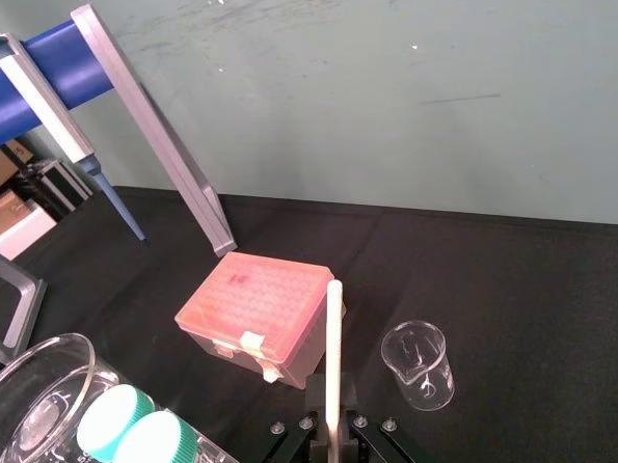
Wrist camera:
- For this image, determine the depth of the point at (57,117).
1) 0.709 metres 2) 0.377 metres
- 2) 0.377 metres
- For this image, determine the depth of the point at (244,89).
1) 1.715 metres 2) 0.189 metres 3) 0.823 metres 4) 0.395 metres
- 3) 0.823 metres
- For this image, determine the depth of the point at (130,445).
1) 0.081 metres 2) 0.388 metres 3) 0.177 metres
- 3) 0.177 metres
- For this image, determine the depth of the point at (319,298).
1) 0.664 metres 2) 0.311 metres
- 2) 0.311 metres
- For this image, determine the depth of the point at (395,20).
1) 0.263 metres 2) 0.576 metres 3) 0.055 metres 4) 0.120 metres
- 2) 0.576 metres
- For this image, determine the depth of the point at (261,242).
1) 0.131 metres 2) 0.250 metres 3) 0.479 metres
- 3) 0.479 metres
